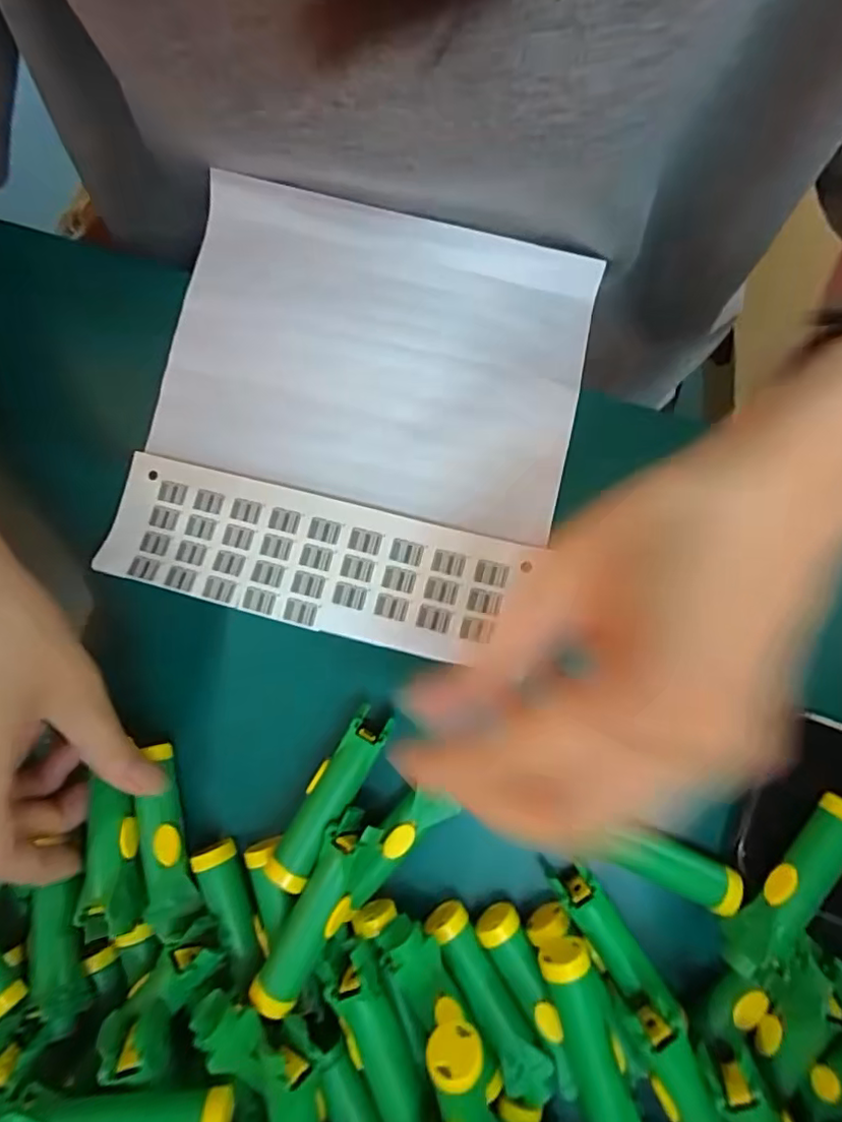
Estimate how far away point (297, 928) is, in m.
0.23
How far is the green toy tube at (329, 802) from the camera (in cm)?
25.8
